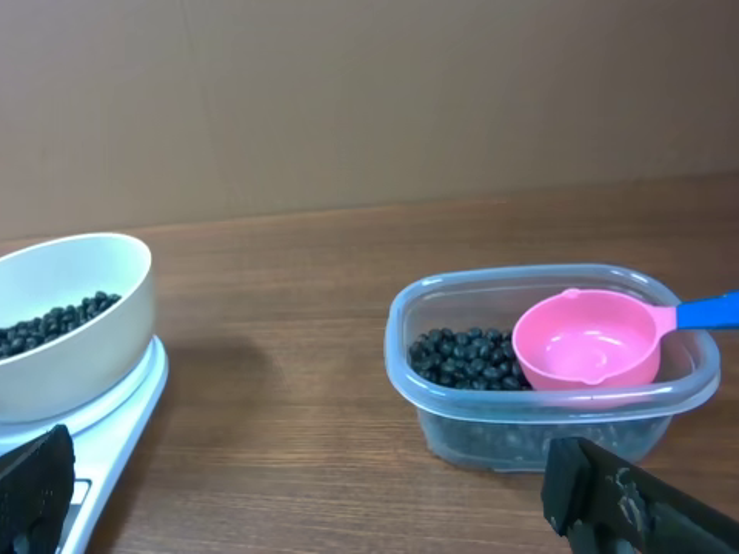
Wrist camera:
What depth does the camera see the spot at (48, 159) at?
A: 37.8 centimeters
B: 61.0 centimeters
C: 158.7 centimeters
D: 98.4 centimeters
B

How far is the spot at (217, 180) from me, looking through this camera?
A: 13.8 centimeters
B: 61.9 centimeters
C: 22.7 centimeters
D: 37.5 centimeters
B

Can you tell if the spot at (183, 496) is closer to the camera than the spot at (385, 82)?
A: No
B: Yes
B

